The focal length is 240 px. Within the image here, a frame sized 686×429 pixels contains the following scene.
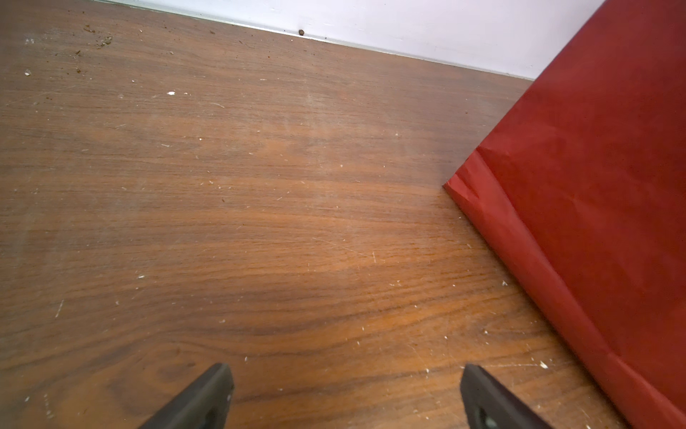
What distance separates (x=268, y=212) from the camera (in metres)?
0.194

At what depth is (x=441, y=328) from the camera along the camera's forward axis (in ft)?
0.601

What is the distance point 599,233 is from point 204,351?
255mm

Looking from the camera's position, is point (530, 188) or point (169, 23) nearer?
point (530, 188)

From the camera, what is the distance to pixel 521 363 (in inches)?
7.27

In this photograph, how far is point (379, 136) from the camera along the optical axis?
27.0cm

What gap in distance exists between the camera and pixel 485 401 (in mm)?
75

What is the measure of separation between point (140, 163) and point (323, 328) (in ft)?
0.608

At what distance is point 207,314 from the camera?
0.499 feet

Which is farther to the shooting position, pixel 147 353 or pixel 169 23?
pixel 169 23

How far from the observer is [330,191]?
0.715ft

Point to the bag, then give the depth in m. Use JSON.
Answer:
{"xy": [572, 207], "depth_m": 0.162}

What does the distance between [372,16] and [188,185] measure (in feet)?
1.151

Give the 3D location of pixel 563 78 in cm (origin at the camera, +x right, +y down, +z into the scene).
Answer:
(14.1, -8.7, 15.2)

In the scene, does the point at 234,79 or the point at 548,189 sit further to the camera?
the point at 234,79

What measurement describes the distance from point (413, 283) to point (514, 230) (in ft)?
0.308

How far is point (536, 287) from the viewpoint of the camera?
0.196 m

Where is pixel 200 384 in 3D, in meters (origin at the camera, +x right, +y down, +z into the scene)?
(-0.046, 0.049, 0.078)
